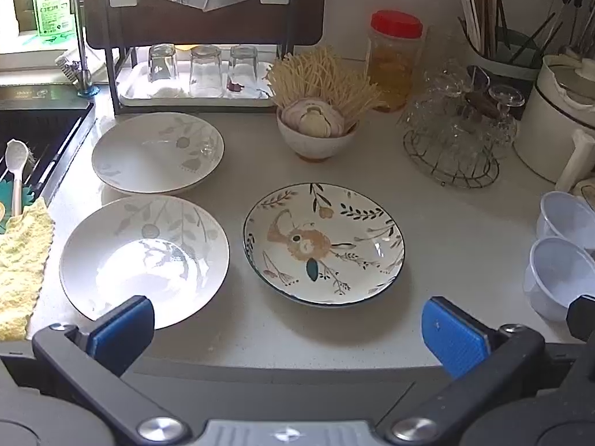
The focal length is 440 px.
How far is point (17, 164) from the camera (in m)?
0.644
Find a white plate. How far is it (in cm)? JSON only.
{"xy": [160, 248], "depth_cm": 48.1}
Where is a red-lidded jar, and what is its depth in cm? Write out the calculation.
Location: (394, 45)
Edge pixels: (367, 57), (414, 64)
Span in pixels = √((414 - 367)² + (64 - 57)²) = 48 px
Actual span ≈ 8.3 cm
Depth = focal length × actual span / span in pixels = 440 × 8.3 / 48 = 76.1 cm
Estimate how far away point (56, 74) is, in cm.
76.7
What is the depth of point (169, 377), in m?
0.397
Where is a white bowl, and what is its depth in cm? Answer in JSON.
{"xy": [561, 272], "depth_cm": 49.7}
